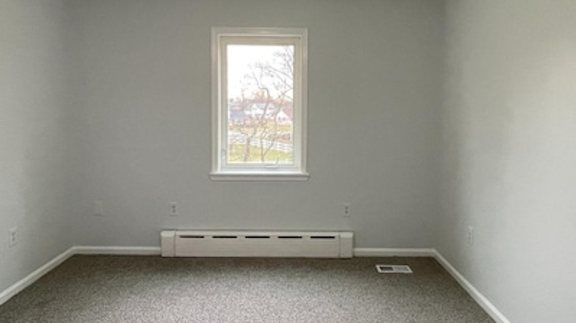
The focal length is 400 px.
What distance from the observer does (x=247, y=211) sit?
12.5 feet

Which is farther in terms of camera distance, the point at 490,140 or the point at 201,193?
the point at 201,193

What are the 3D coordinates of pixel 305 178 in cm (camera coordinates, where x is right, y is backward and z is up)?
(16, -377, -14)

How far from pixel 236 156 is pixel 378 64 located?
1.59 m

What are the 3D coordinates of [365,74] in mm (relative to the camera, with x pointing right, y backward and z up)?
(716, -3636, 804)

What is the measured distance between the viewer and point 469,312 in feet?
9.17

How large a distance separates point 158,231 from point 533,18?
133 inches

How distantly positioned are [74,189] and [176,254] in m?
1.11

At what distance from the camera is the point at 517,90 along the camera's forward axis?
7.79 ft

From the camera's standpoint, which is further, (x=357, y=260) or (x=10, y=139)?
(x=357, y=260)

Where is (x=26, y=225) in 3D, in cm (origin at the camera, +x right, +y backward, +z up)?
(-201, -322, -49)

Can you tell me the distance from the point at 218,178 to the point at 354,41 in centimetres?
177

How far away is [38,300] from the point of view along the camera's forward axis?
298cm

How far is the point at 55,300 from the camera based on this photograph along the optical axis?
2.98m

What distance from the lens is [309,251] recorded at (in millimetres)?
3761

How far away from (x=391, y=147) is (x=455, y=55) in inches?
38.2

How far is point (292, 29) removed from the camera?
3.61 m

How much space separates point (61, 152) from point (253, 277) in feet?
6.65

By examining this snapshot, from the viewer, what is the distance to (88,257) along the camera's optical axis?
3792 millimetres

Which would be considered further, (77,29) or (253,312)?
(77,29)

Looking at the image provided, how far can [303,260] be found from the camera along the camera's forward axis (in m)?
3.71
